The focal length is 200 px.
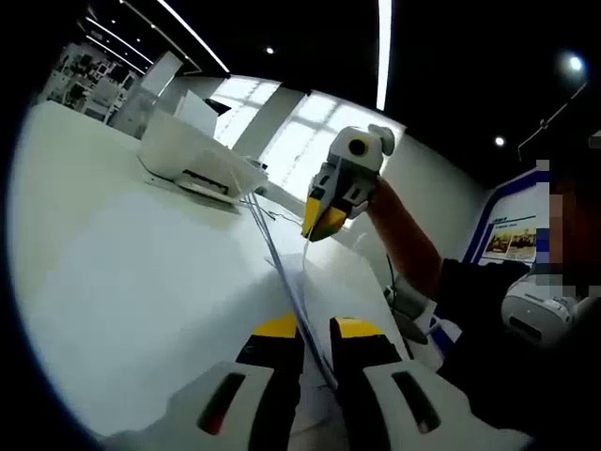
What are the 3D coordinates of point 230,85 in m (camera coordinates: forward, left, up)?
(3.340, 1.861, 3.128)

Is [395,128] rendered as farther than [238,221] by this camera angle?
Yes

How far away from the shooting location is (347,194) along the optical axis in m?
0.24

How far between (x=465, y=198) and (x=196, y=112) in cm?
309.8

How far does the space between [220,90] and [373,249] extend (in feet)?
14.98

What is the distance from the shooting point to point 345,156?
0.25 m

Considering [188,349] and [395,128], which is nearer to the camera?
[188,349]

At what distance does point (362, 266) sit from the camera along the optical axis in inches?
46.56

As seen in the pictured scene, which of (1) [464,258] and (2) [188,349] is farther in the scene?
(1) [464,258]

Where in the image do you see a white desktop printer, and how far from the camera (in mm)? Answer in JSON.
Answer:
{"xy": [192, 155], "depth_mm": 384}

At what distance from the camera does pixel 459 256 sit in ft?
7.15

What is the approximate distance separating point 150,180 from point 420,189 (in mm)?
2793

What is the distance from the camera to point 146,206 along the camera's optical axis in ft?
0.72

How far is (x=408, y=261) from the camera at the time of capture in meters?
0.36

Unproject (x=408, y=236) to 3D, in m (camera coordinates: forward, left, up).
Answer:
(0.345, -0.181, -0.020)

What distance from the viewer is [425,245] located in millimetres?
353

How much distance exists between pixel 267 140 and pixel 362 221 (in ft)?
6.39

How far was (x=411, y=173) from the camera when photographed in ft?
8.02
